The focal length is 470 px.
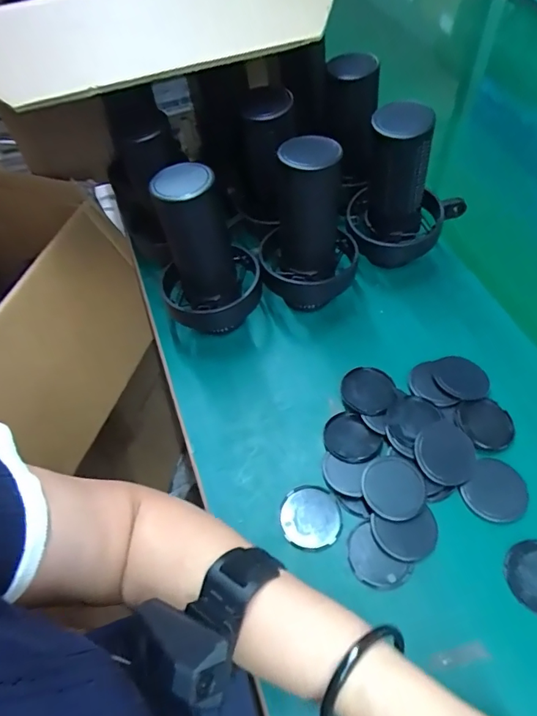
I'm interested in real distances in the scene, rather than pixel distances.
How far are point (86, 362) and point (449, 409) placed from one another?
424mm

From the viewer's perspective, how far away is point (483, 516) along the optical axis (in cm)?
36.8

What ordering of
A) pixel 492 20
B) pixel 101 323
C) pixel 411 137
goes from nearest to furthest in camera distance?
1. pixel 411 137
2. pixel 101 323
3. pixel 492 20

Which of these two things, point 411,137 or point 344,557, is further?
point 411,137

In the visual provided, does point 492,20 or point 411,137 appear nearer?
point 411,137

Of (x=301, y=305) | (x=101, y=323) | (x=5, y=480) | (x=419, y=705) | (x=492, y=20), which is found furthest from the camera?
(x=492, y=20)

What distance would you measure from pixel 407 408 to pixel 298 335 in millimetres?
137

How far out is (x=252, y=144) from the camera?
1.522ft

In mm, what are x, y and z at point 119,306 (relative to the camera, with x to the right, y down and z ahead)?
(-193, -67, 604)

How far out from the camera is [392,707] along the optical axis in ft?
0.70

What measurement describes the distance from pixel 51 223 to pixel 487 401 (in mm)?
615

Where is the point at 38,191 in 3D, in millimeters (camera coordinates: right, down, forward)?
(-303, -219, 614)

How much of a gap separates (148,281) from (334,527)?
13.10 inches

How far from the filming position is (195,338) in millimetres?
484

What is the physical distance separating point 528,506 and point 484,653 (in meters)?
0.12

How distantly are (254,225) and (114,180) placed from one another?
7.73 inches

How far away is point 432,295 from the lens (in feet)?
1.66

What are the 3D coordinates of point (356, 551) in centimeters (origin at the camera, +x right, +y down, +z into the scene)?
(6.8, 14.9, 36.1)

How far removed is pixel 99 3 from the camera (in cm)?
50.1

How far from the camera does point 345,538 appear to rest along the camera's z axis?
368 mm

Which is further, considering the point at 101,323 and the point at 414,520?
the point at 101,323

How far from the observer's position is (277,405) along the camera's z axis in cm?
44.2

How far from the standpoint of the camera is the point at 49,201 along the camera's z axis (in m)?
0.62
